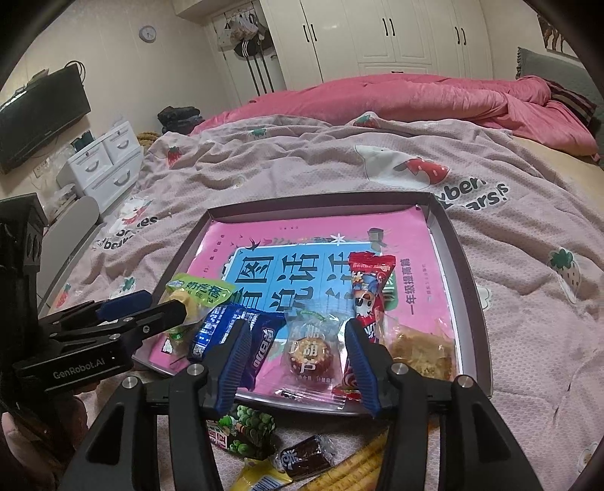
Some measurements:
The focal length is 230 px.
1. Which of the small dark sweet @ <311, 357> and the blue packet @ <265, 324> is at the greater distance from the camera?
The blue packet is farther.
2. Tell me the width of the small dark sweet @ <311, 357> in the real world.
About 2.8 centimeters, judging by the image.
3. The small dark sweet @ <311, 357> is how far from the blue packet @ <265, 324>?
My estimate is 5.6 centimeters.
